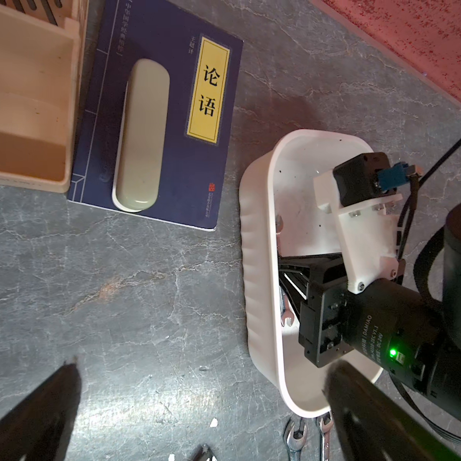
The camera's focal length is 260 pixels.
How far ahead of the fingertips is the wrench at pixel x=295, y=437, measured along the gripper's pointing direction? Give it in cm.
10.8
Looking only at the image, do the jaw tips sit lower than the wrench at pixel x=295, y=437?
no
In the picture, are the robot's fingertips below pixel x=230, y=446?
no
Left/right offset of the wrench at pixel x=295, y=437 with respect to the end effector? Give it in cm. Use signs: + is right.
+11.0
